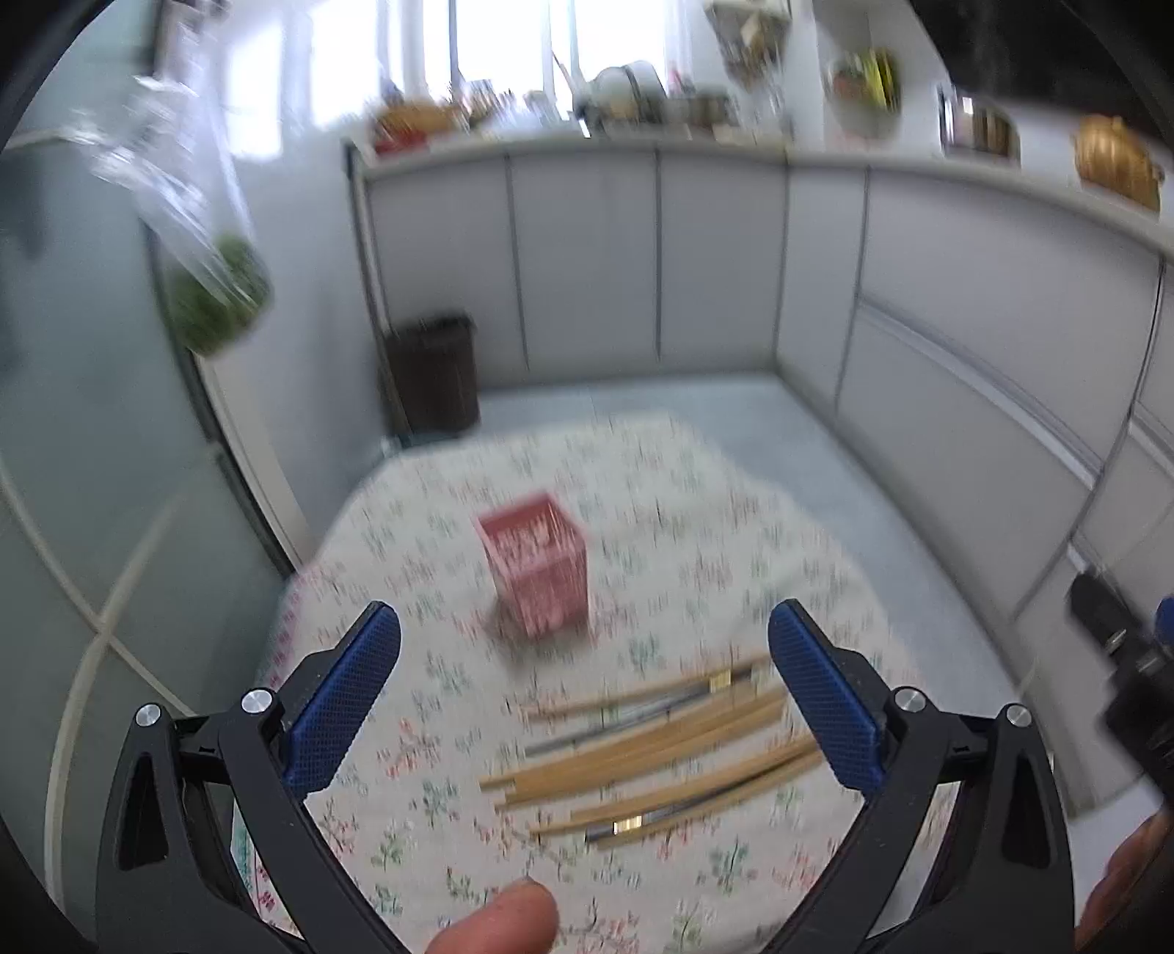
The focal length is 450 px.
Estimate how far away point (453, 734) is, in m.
0.32
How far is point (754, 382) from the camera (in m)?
1.41
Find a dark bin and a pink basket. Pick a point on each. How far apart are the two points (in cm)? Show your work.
Dark bin: at (430, 356), depth ≈ 101.6 cm
Pink basket: at (527, 588), depth ≈ 35.1 cm
Difference in the image plane ≈ 50.6 cm
Depth difference = 101.6 - 35.1 = 66.5 cm
Total distance = √(difference in the image plane² + depth difference²) = √(50.6² + 66.5²) = 83.6 cm
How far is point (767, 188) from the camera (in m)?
1.04
